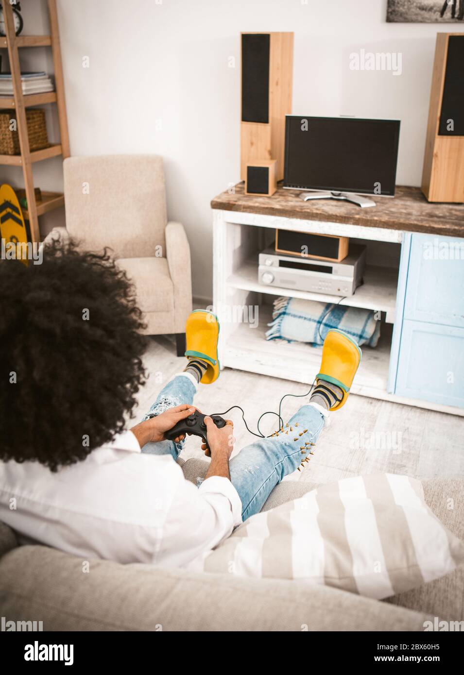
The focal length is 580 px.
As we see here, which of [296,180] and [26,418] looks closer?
[26,418]

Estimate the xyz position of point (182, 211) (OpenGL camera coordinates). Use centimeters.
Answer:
(-28, 70, -324)

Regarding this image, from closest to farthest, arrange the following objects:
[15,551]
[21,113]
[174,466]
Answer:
[15,551] → [174,466] → [21,113]

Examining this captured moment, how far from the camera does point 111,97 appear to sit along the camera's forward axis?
3143mm

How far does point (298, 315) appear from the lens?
269 centimetres

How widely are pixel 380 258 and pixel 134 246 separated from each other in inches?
49.4

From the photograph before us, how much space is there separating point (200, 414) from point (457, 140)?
1.53m

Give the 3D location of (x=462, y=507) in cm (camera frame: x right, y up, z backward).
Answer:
(50, -37, -125)

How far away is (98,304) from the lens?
0.94m

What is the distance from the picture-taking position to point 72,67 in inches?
125

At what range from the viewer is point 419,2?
2350 mm

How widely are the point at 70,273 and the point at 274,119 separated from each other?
184cm

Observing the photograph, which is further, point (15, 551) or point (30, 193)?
point (30, 193)

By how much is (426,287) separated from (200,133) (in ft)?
4.87

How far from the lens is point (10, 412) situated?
858 mm

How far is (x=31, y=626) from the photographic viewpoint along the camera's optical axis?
2.44 feet

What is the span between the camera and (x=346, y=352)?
1.95m

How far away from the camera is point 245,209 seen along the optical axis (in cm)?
239

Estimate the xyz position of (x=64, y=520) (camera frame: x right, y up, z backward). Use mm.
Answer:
(-261, -286, -905)

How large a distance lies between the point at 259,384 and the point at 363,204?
2.94ft

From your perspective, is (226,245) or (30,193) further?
(30,193)

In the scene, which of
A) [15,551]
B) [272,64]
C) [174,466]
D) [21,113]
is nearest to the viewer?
[15,551]

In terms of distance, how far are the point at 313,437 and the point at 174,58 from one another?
2.19 meters
